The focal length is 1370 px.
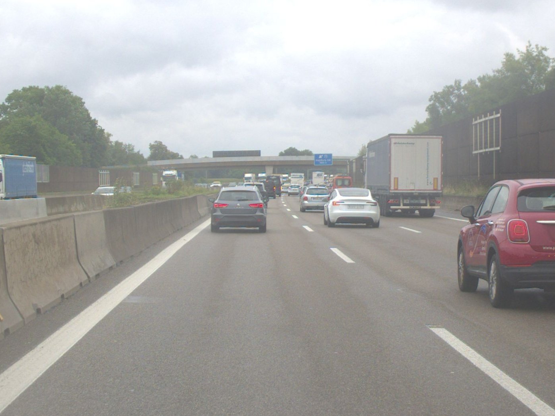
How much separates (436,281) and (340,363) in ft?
30.7

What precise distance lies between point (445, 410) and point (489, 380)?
1.16m

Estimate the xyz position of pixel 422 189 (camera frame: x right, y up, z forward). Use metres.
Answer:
(6.78, 0.87, 63.96)

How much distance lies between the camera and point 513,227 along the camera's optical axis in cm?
1622

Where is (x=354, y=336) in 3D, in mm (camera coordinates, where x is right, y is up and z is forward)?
(747, -1236, 13272)

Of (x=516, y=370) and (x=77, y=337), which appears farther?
(x=77, y=337)

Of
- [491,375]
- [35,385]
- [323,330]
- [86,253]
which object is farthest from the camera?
[86,253]

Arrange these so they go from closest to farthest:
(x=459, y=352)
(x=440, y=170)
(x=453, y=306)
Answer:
(x=459, y=352), (x=453, y=306), (x=440, y=170)

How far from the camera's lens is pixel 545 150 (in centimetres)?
7224

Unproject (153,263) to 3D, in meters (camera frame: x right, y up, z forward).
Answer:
(-2.17, -0.96, 23.84)

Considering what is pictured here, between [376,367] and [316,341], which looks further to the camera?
[316,341]

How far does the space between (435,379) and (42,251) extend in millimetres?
6684

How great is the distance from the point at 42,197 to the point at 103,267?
3012cm

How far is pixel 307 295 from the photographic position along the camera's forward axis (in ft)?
58.7

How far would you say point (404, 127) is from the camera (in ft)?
209

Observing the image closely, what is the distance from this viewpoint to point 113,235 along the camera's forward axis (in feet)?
76.2

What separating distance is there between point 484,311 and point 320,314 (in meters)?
2.07

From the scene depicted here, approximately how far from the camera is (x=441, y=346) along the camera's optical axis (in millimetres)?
12478

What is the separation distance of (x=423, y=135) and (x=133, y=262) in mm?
41254

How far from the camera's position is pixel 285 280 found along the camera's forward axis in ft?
66.6

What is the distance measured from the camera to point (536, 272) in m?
14.8

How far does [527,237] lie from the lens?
15.2m

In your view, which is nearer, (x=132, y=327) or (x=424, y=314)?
(x=132, y=327)
